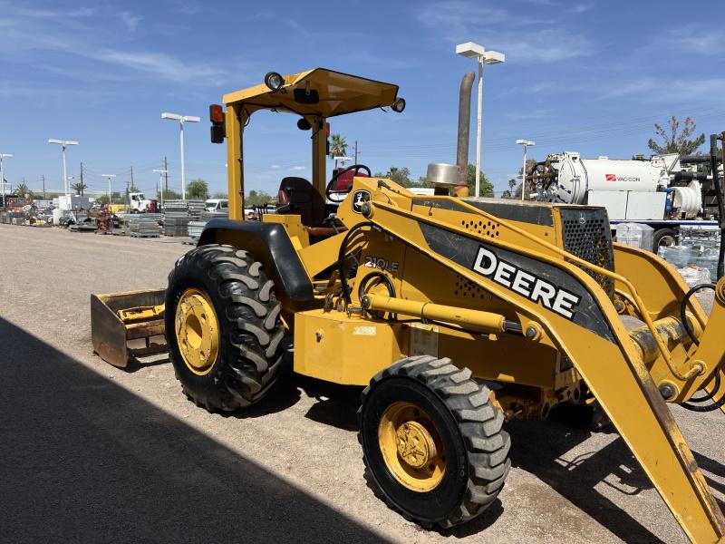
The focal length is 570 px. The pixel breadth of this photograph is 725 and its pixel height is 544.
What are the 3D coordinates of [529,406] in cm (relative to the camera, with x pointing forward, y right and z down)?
(357, 104, 84)

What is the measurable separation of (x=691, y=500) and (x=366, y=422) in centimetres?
172

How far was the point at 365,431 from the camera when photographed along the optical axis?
351 cm

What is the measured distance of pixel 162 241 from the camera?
2377 centimetres

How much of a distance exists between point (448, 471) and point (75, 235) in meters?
29.1

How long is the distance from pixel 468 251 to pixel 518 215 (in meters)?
0.41

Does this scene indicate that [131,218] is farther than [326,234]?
Yes

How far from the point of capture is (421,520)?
3191mm

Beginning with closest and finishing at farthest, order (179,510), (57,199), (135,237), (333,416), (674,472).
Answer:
1. (674,472)
2. (179,510)
3. (333,416)
4. (135,237)
5. (57,199)

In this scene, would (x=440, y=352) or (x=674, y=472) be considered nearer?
(x=674, y=472)

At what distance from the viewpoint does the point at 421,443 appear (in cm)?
325

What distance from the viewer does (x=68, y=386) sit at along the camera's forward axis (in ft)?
17.8

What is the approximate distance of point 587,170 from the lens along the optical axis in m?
17.6

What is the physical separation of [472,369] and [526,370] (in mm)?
375

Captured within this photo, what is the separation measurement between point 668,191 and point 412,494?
58.3 ft

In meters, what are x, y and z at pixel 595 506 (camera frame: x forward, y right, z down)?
(3.49, 1.42, 1.43)

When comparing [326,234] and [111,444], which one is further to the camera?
[326,234]

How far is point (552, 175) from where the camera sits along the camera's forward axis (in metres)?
19.0

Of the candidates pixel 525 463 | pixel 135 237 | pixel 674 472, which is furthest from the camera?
pixel 135 237

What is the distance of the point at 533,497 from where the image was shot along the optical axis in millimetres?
3582

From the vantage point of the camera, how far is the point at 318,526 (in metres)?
3.21

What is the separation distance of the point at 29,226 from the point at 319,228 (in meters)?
39.8

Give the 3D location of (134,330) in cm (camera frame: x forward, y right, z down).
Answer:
(583, -232, 59)
